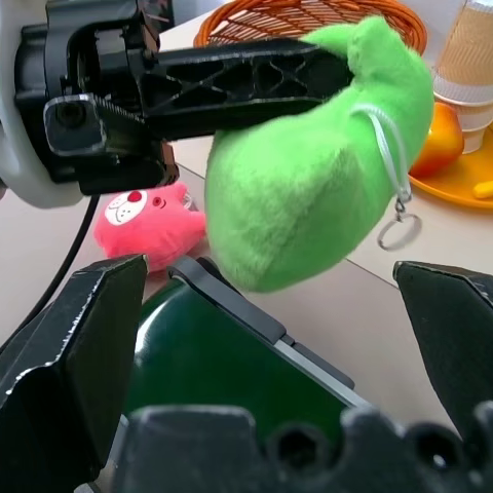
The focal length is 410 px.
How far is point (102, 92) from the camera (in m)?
0.122
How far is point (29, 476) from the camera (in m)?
0.056
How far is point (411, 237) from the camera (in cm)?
36.8
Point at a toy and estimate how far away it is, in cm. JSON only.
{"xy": [311, 185], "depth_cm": 9.4}
